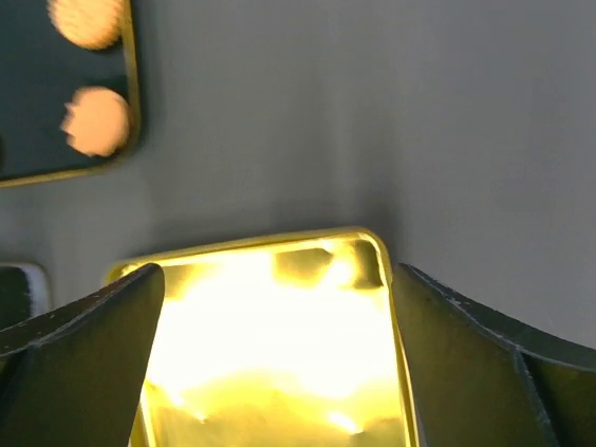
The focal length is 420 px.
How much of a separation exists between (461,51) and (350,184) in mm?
92

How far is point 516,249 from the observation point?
0.22 m

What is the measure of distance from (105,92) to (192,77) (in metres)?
0.05

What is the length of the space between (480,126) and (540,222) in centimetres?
5.9

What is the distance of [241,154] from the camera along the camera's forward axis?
0.25m

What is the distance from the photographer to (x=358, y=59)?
0.761ft

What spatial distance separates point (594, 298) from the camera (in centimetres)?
21.4

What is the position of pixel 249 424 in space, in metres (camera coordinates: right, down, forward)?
(-0.030, 0.124, 0.256)

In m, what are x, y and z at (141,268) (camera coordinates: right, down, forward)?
(-0.050, 0.014, 0.130)

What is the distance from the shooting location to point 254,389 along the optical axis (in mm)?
254

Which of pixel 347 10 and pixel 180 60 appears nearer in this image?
pixel 347 10

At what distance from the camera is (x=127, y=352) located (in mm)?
112

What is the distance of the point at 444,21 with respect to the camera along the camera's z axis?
22.1 cm

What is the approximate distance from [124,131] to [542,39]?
0.772 feet

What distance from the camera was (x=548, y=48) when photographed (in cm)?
21.2

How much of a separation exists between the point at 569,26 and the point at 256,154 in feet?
0.58

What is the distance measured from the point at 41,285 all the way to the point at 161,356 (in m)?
0.10

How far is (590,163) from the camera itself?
21.1 centimetres

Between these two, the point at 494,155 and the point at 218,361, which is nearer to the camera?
the point at 494,155

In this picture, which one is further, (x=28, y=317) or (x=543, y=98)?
(x=28, y=317)

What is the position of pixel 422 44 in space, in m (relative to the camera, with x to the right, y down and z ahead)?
(0.068, -0.097, 0.224)
